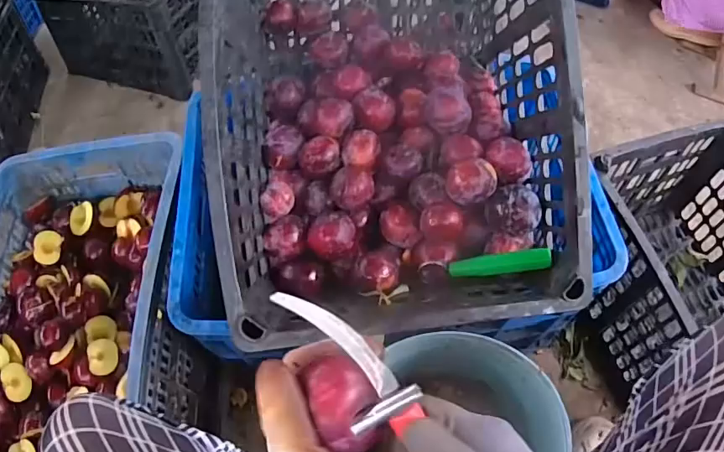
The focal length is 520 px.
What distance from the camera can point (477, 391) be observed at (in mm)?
662

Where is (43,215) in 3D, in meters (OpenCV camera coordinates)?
(-0.521, -0.042, 0.723)

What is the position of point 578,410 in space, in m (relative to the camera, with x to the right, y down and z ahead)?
(0.352, 0.299, 0.751)

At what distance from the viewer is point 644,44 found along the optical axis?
1211 millimetres

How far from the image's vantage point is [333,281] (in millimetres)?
566

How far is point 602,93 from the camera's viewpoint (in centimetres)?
111.9

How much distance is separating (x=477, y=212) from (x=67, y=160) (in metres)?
0.60

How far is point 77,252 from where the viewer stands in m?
0.71

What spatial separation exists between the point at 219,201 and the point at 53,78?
1.10 m

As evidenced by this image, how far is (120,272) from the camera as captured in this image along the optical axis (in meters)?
0.70

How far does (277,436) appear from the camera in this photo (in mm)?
233

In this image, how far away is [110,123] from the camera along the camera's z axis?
1073mm

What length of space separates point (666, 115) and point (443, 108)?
817mm

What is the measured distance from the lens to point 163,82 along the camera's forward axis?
106.3 cm

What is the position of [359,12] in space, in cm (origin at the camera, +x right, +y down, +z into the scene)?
(-1.4, -28.8, 65.3)
